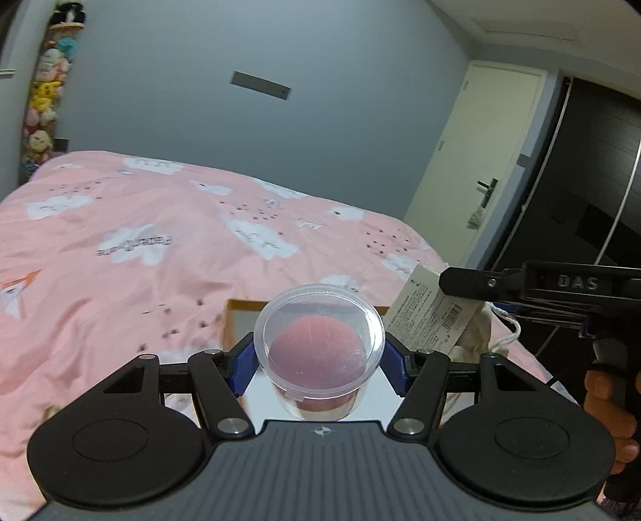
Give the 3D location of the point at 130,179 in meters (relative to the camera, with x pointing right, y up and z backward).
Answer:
(-0.564, 0.260, -0.724)

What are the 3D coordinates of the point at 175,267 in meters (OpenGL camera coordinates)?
(-0.284, 0.000, -0.532)

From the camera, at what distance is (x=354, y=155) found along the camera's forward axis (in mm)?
2294

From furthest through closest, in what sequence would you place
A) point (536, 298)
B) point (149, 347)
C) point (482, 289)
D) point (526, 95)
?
1. point (526, 95)
2. point (149, 347)
3. point (482, 289)
4. point (536, 298)

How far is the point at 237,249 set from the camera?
2.140 ft

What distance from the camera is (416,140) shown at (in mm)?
2419

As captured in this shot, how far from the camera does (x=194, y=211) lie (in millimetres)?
652

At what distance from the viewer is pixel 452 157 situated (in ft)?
7.743

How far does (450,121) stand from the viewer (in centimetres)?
238.2

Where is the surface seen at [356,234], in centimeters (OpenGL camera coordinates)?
(13.1, 12.7, -113.5)

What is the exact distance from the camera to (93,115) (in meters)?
1.350

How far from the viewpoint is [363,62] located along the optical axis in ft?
6.192

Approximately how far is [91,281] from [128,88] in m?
1.750

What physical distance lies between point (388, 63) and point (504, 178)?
1291 millimetres

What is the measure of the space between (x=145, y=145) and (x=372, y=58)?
5.883 feet

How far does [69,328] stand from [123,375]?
0.387 metres

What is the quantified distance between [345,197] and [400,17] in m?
1.685

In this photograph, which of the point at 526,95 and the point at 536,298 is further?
the point at 526,95

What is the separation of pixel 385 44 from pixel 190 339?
247.5cm

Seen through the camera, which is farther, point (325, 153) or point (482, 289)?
point (325, 153)

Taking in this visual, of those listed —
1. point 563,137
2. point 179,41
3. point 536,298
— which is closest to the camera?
point 536,298

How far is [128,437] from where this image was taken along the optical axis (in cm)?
4.8

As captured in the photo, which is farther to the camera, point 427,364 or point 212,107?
point 212,107
